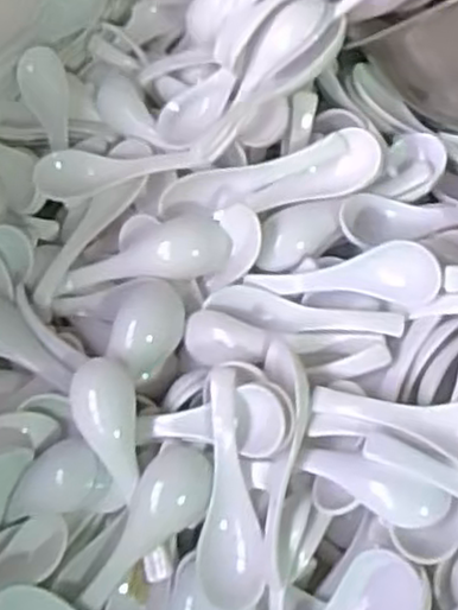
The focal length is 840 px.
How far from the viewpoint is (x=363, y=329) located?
457 millimetres

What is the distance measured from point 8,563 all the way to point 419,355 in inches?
9.86

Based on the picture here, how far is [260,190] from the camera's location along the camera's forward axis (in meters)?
0.503

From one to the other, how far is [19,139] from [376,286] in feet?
0.951

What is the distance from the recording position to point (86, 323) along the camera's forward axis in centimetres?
55.2

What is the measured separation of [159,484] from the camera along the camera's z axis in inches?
18.21

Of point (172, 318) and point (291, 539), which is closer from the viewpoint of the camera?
point (291, 539)

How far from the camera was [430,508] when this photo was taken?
415mm

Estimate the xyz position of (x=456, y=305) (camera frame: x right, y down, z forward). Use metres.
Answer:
(0.119, 0.001, 0.436)

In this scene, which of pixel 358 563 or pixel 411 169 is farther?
pixel 411 169

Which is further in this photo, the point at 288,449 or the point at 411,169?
the point at 411,169

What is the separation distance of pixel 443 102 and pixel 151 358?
231 mm

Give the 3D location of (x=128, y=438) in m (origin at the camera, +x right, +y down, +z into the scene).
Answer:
(-0.053, 0.070, 0.464)

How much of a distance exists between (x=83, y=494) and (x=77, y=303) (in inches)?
4.68

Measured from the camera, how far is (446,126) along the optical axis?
51.6 cm

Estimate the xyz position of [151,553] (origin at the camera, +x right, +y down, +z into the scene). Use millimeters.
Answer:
(-40, 130, 466)

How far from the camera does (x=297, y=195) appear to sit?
1.603 feet

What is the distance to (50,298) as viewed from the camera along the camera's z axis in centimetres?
53.0

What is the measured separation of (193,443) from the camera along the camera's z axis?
18.46 inches

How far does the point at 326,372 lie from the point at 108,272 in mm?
154

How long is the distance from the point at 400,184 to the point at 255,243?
95 mm
